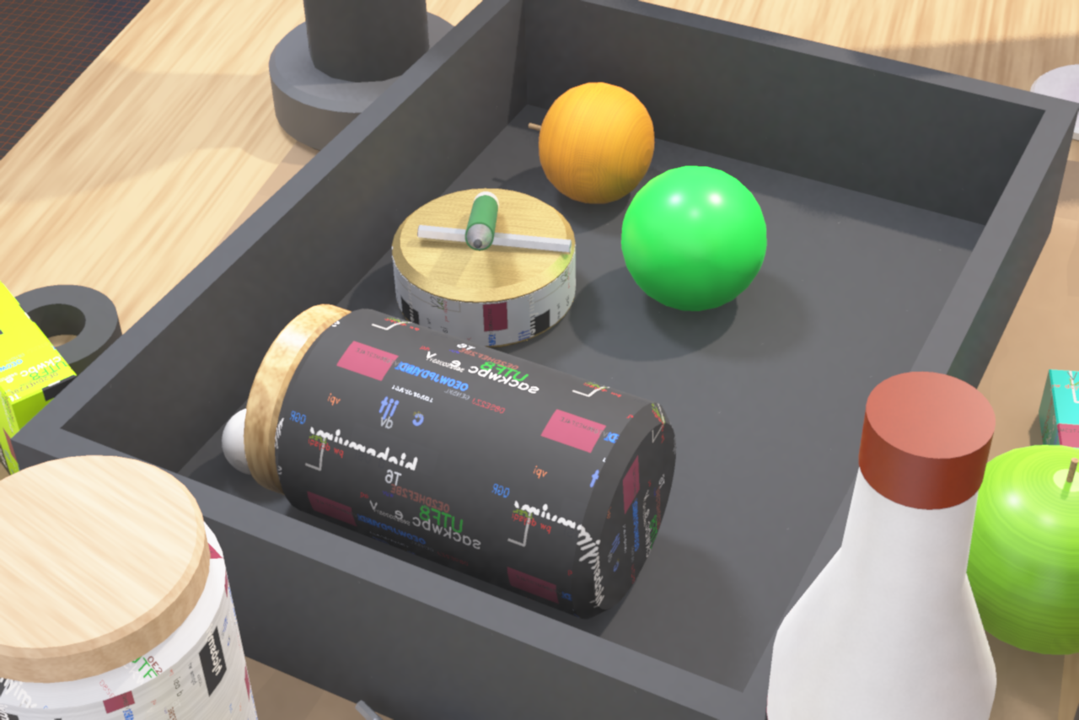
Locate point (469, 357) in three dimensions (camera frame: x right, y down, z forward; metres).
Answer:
(-0.026, -0.001, 0.629)

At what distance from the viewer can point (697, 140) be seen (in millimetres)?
877

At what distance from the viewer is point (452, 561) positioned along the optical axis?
623 millimetres

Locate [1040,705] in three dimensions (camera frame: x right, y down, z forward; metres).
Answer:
(0.184, 0.127, 0.609)

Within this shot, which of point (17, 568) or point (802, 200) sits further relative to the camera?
point (802, 200)

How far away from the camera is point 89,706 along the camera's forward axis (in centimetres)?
46.9

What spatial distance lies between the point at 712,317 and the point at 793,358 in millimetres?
46

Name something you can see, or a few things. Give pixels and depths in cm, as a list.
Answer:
- ball (694, 239): 73.3 cm
- jar (463, 455): 60.2 cm

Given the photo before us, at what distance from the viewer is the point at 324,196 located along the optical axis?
747 millimetres

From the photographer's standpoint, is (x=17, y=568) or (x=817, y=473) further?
(x=817, y=473)

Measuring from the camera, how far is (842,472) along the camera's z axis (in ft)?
2.286

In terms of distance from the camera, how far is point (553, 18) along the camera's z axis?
34.35 inches

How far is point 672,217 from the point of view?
0.736 m

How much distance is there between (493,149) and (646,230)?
168 millimetres

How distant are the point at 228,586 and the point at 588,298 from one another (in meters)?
0.319

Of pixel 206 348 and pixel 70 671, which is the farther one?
pixel 206 348

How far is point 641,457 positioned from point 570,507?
0.037 m

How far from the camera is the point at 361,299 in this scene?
0.790 metres
